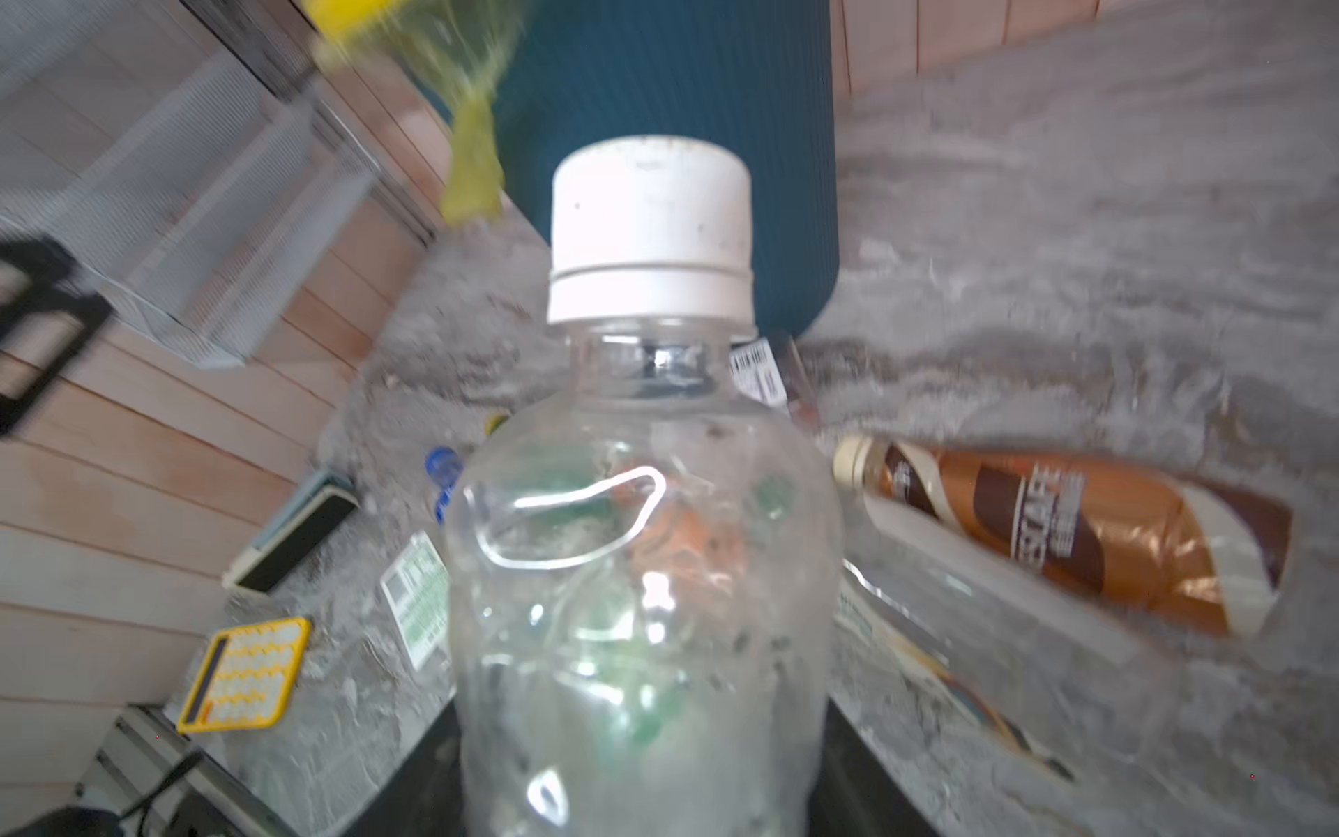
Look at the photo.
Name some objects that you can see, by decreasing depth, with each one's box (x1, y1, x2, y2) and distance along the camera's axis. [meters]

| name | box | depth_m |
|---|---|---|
| white wire rack | [27, 54, 264, 279] | 0.524 |
| white wire rack | [119, 102, 312, 315] | 0.515 |
| white wire rack | [103, 147, 375, 368] | 0.513 |
| yellow calculator | [177, 617, 311, 734] | 0.455 |
| green white card | [381, 531, 450, 671] | 0.371 |
| blue plastic object | [494, 0, 838, 335] | 0.220 |
| brown Nescafe bottle | [834, 435, 1292, 637] | 0.193 |

